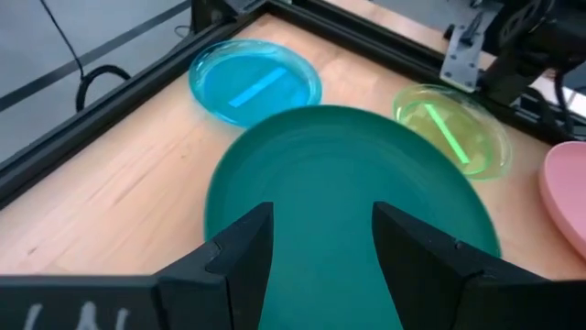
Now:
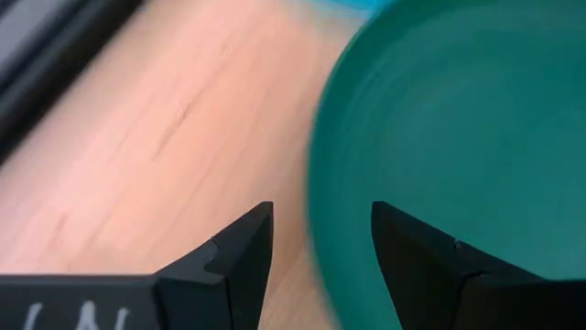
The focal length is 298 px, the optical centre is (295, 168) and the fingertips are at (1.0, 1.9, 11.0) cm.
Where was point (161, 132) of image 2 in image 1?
[117, 194]
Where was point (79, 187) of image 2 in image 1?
[50, 228]
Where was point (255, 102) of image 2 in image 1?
[180, 179]
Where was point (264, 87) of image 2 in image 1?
[187, 171]
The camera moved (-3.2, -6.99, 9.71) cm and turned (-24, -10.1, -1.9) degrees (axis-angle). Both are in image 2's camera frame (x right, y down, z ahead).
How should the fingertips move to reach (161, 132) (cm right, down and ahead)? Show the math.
Match in image 1: (117, 194)
Lens distortion: small
Corrected for the turn = (117, 194) rotated by (24, 10.1, 1.9) degrees = (176, 63)
Parallax in y = 63 - 132 = -69 px
Pixels from centre = 63 - 168 = -105 px
Depth = (focal length * move down - pixels from centre * move ahead) / parallax = (298 * (-6.99) - (-105) * 9.71) / (-69) = (-2083.02 - (-1019.55)) / (-69) = -1063.47 / (-69) = 15.4 cm
Right of the camera = (x - centre x) * depth / focal length = (161 - 295) * 15.4 / 298 = -6.9 cm
Down from the camera = (y - centre y) * depth / focal length = (132 - 168) * 15.4 / 298 = -1.9 cm
Offset = (right, down, depth) - fingertips = (-6.9, -1.9, 15.4) - (1.0, 1.9, 11.0) = (-7.9, -3.8, 4.4) cm
Between the fingers? no
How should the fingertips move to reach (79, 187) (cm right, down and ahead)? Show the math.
Match in image 1: (50, 228)
Lens distortion: small
Corrected for the turn = (50, 228) rotated by (24, 10.1, 1.9) degrees = (126, 95)
Parallax in y = 95 - 187 = -92 px
Pixels from centre = 95 - 168 = -73 px
Depth = (focal length * move down - pixels from centre * move ahead) / parallax = (298 * (-6.99) - (-73) * 9.71) / (-92) = (-2083.02 - (-708.83)) / (-92) = -1374.19 / (-92) = 14.9 cm
Right of the camera: about -11.0 cm
Down from the camera: about 1.0 cm
Offset = (right, down, depth) - fingertips = (-11.0, 1.0, 14.9) - (1.0, 1.9, 11.0) = (-12.0, -0.9, 3.9) cm
Between the fingers? no
